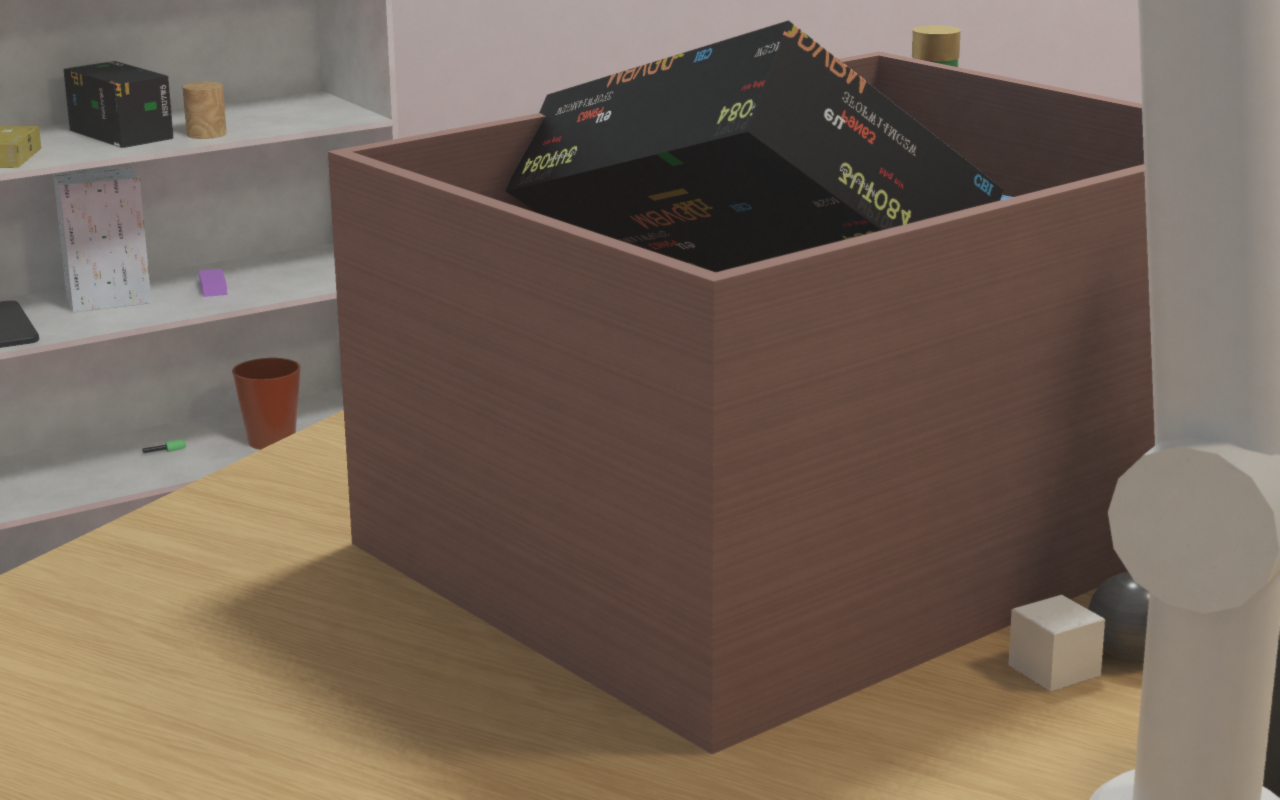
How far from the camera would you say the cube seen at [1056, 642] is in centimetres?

97.9 cm.

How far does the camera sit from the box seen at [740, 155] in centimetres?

99.8 cm.

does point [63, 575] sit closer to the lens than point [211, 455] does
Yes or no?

Yes.

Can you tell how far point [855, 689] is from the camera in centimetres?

98.8 cm.

